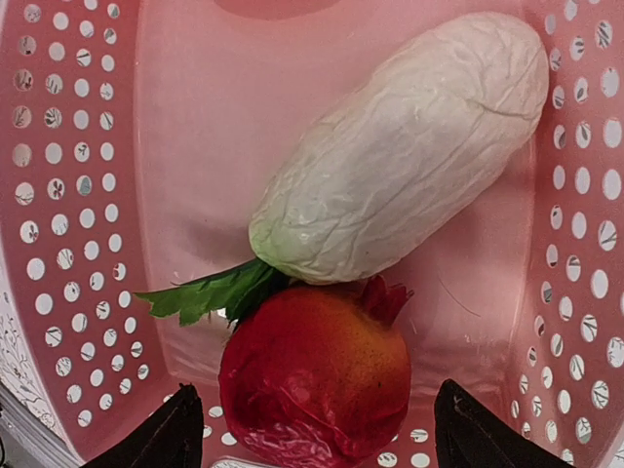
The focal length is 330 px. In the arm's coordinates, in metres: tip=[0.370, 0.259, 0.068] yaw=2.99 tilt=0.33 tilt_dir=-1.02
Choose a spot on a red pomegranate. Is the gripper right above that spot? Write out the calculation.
Red pomegranate: pixel (315, 375)
Going straight down, the gripper lands at: (317, 402)
Gap right in the picture ≈ 0.000 m
Gap up in the picture ≈ 0.011 m
Picture right, in the arm's axes = (cos(yaw), sin(yaw)) = (cos(2.99), sin(2.99)) = (-0.989, 0.151)
Picture up, in the arm's axes = (-sin(yaw), cos(yaw)) = (-0.151, -0.989)
Move = gap right * picture right + gap up * picture up = 0.000 * (-0.989, 0.151) + 0.011 * (-0.151, -0.989) = (-0.002, -0.011) m
Goal = tip + move = (0.370, 0.259) + (-0.002, -0.011) = (0.368, 0.248) m
Length of the move = sqrt((-0.002)^2 + (-0.011)^2) = 0.011 m
Lined up (within 0.02 m)? 0.011 < 0.02, so yes
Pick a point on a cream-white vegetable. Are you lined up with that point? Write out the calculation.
Cream-white vegetable: pixel (410, 148)
Going straight down, the gripper lands at: (317, 402)
Gap right in the picture ≈ 0.025 m
Gap up in the picture ≈ 0.075 m
Picture right, in the arm's axes = (cos(yaw), sin(yaw)) = (cos(2.99), sin(2.99)) = (-0.989, 0.151)
Picture up, in the arm's axes = (-sin(yaw), cos(yaw)) = (-0.151, -0.989)
Move = gap right * picture right + gap up * picture up = 0.025 * (-0.989, 0.151) + 0.075 * (-0.151, -0.989) = (-0.036, -0.070) m
Goal = tip + move = (0.370, 0.259) + (-0.036, -0.070) = (0.334, 0.189) m
Length of the move = sqrt((-0.036)^2 + (-0.070)^2) = 0.079 m
Lined up (within 0.02 m)? 0.079 >= 0.02, so no
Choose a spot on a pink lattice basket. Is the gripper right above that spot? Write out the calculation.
Pink lattice basket: pixel (154, 112)
Going straight down, the gripper lands at: (317, 402)
Gap right in the picture ≈ -0.093 m
Gap up in the picture ≈ 0.103 m
Picture right, in the arm's axes = (cos(yaw), sin(yaw)) = (cos(2.99), sin(2.99)) = (-0.989, 0.151)
Picture up, in the arm's axes = (-sin(yaw), cos(yaw)) = (-0.151, -0.989)
Move = gap right * picture right + gap up * picture up = -0.093 * (-0.989, 0.151) + 0.103 * (-0.151, -0.989) = (0.076, -0.116) m
Goal = tip + move = (0.370, 0.259) + (0.076, -0.116) = (0.446, 0.143) m
Length of the move = sqrt(0.076^2 + (-0.116)^2) = 0.139 m
Lined up (within 0.02 m)? 0.139 >= 0.02, so no
